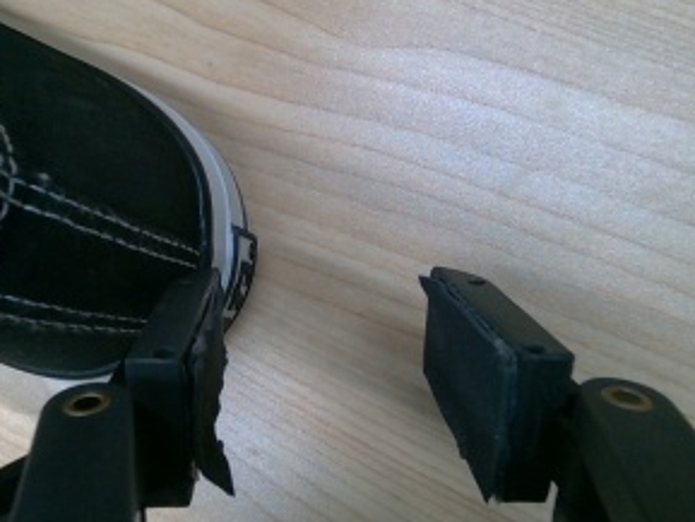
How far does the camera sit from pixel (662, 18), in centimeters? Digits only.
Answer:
13.5
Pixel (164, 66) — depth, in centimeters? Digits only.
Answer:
14.3
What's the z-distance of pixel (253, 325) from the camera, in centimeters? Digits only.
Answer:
13.3
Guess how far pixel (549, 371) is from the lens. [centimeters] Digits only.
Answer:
7.1
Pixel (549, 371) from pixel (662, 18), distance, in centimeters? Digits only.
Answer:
10.8
